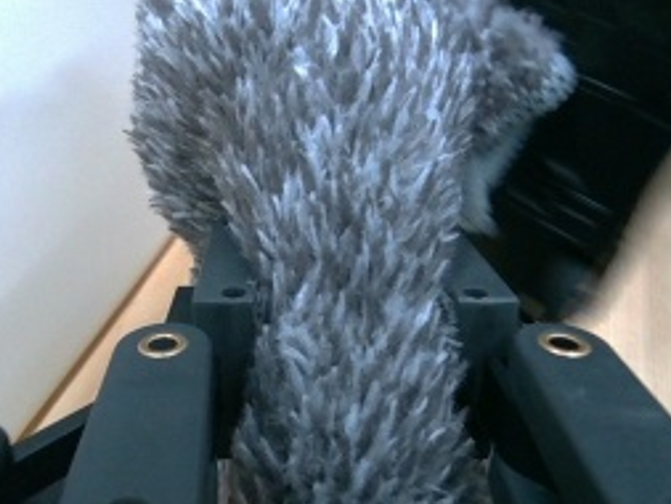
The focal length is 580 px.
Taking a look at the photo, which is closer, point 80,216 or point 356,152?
point 356,152

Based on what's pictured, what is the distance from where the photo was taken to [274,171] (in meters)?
0.08

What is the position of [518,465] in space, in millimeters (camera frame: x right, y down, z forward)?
(22, 26, 71)

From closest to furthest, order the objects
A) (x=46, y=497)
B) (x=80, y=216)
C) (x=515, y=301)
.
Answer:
(x=46, y=497)
(x=515, y=301)
(x=80, y=216)

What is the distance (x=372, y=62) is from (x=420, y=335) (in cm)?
4.1

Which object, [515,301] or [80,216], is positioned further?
[80,216]

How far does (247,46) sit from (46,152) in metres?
0.09

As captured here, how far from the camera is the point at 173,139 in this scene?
0.317ft

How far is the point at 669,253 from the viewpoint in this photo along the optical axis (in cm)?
28.8

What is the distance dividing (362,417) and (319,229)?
0.086 feet

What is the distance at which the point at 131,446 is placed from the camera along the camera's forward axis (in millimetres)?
54

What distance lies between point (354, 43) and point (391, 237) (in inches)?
1.19

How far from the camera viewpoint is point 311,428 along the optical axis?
7.3 cm

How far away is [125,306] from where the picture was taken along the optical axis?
0.752 feet

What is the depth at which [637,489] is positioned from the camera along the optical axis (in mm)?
52

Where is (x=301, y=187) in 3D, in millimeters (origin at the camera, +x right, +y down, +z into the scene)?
(-5, -9, 83)

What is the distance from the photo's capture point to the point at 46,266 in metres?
0.17

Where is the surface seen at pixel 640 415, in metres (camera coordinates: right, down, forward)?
(0.032, 0.018, 0.064)

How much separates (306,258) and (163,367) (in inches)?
0.98

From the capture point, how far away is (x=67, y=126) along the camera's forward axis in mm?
160

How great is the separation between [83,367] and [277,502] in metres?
0.16

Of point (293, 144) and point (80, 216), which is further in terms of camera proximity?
point (80, 216)

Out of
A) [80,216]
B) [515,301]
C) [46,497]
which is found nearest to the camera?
[46,497]
